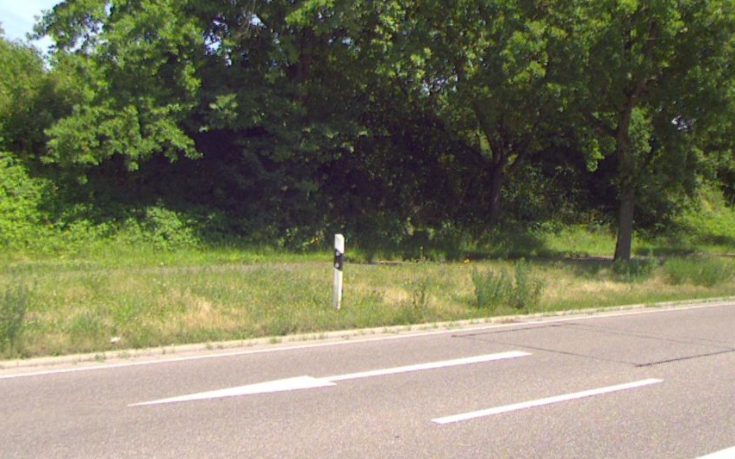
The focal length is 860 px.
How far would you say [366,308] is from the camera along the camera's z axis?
1217 centimetres

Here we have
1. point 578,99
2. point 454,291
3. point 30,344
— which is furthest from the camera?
point 578,99

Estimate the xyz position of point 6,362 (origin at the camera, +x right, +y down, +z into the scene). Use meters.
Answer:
(-3.61, 1.29, 8.31)

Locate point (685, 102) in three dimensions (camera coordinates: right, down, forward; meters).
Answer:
(6.96, -2.72, 19.50)

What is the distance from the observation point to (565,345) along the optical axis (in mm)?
10536

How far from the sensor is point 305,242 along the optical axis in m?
22.4

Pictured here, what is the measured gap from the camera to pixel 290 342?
10292mm

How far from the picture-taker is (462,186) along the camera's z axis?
113 feet

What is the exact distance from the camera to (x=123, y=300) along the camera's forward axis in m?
10.3

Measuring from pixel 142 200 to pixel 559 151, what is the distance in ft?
72.6

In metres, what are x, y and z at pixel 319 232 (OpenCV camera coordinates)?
(-1.37, 0.07, 23.62)

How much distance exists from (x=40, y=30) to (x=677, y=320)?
16.5 metres

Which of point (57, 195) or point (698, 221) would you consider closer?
point (57, 195)

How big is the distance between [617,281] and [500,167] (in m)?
19.3

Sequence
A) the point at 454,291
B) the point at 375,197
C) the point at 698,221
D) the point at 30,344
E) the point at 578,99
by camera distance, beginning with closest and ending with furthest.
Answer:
the point at 30,344 < the point at 454,291 < the point at 578,99 < the point at 375,197 < the point at 698,221

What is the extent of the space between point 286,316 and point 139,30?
10959 mm

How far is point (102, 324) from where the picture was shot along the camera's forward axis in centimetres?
956

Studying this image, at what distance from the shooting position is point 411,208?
30.6 metres

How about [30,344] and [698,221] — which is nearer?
[30,344]

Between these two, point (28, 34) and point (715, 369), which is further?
point (28, 34)

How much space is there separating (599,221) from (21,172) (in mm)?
24509

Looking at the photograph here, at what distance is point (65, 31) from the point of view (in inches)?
800

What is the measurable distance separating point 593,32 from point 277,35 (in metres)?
6.97
